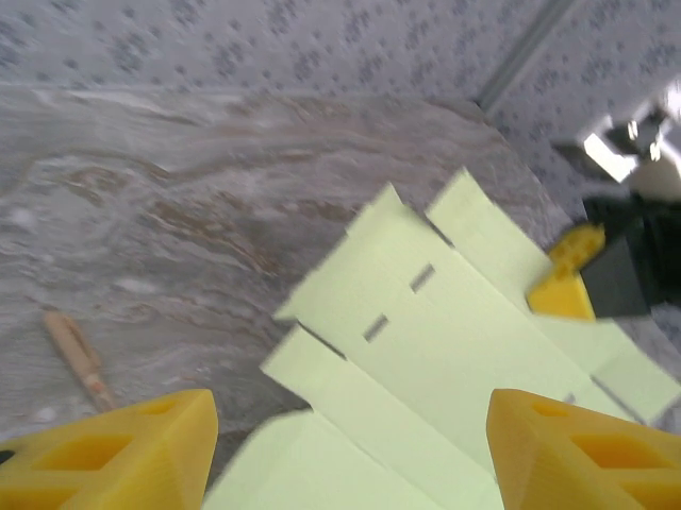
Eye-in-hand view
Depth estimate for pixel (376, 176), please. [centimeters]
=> 57.0 centimeters
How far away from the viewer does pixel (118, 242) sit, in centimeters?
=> 37.4 centimeters
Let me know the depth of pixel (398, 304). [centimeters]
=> 26.7 centimeters
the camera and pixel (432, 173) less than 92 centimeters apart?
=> yep
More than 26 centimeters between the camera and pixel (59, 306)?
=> yep
